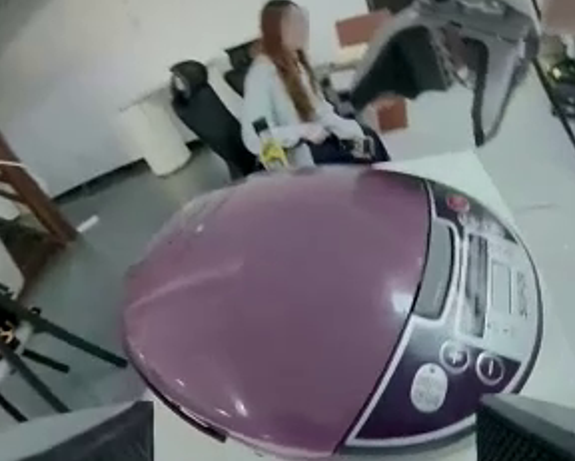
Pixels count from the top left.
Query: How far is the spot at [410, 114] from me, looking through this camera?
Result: 271.2cm.
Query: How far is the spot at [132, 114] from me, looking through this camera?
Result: 243.3cm.
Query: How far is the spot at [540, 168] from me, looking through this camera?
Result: 154.3cm.
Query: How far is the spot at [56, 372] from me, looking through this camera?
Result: 127.5cm.
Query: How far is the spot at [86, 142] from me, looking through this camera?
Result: 329.6cm.
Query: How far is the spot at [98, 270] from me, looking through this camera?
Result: 198.0cm.
